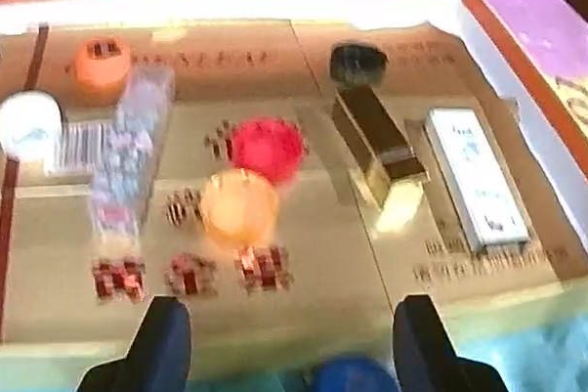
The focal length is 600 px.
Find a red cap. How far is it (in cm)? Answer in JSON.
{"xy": [267, 146], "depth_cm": 26.1}
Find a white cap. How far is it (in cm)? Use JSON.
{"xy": [27, 131], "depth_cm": 24.5}
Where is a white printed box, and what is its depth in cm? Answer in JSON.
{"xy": [477, 183], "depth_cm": 25.9}
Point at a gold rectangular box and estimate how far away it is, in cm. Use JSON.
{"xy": [379, 158], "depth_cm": 25.3}
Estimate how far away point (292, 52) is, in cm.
33.6
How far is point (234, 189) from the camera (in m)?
0.241
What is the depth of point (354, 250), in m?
0.240
